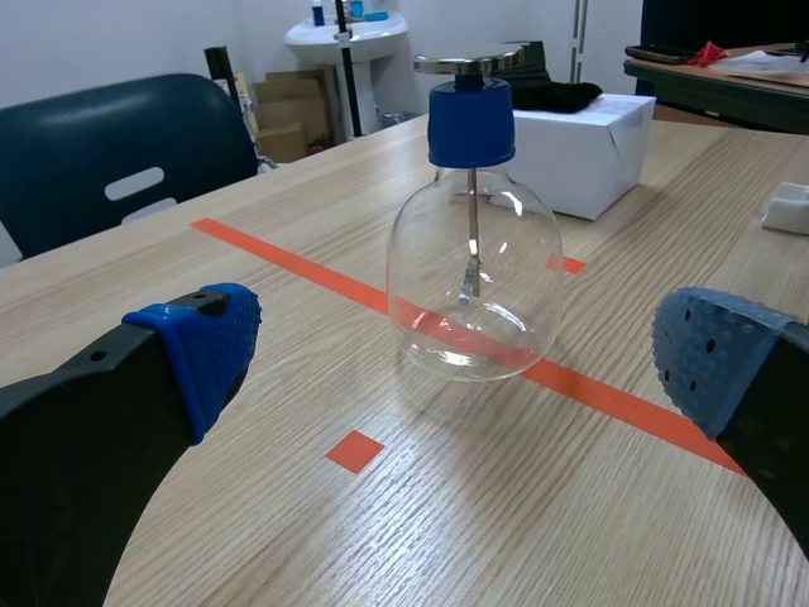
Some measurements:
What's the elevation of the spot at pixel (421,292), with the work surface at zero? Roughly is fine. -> approximately 6 cm
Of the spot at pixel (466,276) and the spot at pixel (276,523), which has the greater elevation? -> the spot at pixel (466,276)
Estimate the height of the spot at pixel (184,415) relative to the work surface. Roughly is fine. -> approximately 12 cm
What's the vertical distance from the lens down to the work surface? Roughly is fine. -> approximately 18 cm
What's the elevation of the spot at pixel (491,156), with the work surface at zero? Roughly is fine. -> approximately 12 cm
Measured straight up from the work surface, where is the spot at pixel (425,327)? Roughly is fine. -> approximately 4 cm
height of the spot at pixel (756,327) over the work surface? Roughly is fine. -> approximately 13 cm
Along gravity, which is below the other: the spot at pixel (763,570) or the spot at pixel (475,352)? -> the spot at pixel (763,570)
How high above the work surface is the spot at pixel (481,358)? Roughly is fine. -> approximately 3 cm
